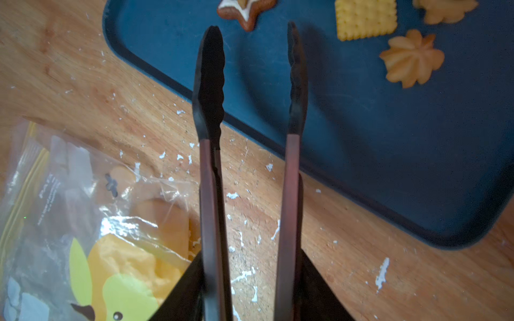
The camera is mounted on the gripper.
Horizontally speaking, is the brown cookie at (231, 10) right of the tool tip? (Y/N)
N
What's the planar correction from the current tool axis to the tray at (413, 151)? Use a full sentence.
Aligning the claw with the tray at (413, 151) in the gripper's frame takes 14.2 centimeters right and 2.1 centimeters up.
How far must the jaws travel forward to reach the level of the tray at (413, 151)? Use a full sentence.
The forward distance from the fingertips along the gripper's pointing direction to the tray at (413, 151) is 8.2 centimeters.
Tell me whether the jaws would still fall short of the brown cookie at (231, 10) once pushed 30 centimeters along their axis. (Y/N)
N
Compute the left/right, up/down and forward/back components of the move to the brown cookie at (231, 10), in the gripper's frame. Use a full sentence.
In the end effector's own frame, reaching the brown cookie at (231, 10) takes a move of 1.9 centimeters left, 12.4 centimeters up and 13.0 centimeters forward.
